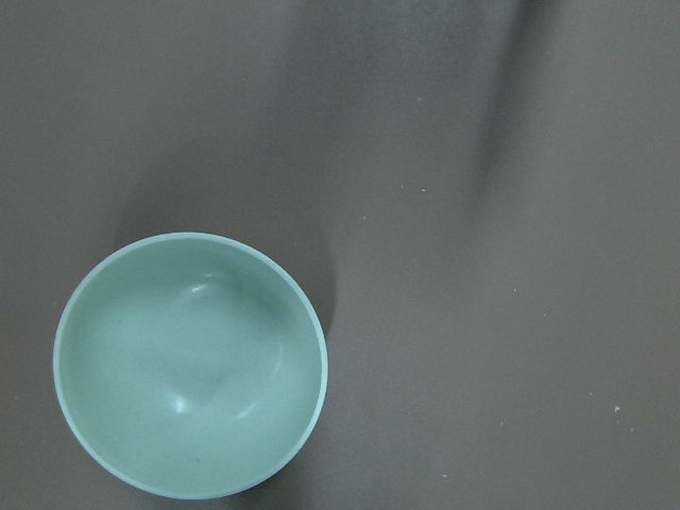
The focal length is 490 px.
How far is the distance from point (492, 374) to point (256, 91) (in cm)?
22.0

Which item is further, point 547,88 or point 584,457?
point 584,457

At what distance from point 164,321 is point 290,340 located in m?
0.07

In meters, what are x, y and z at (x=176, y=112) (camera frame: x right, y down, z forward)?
(-0.095, -0.082, 0.284)

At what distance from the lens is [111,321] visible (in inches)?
10.42

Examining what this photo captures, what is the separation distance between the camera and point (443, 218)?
292 millimetres

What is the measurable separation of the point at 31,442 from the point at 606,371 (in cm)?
35.5

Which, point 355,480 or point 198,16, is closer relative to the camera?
point 198,16

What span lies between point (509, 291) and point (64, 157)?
0.899ft

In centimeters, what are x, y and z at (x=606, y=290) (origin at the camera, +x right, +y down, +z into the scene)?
(16.0, 2.3, 29.7)

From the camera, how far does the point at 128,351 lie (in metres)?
0.28

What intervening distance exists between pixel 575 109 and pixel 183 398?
0.28 m

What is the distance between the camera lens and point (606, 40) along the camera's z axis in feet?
0.93

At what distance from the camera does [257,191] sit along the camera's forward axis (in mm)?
289

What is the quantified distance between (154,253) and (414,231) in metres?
0.14

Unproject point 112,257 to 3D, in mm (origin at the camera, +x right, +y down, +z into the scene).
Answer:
(-110, 2, 235)

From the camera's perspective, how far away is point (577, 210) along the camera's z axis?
0.29 m

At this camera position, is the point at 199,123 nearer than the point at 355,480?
Yes

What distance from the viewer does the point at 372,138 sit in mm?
287

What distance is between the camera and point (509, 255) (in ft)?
0.97

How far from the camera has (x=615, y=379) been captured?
30.2cm
